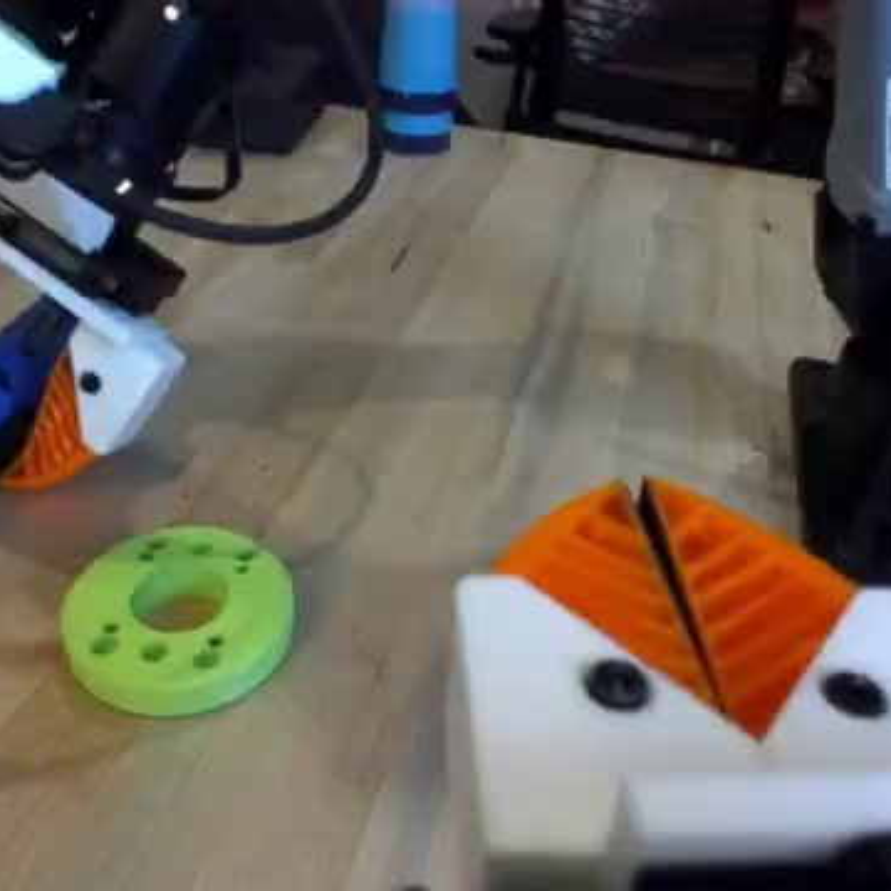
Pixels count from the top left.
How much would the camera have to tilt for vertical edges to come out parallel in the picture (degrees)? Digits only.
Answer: 36
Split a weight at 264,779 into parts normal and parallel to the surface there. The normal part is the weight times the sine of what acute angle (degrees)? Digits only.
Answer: 90
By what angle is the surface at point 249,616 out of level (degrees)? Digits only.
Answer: 4
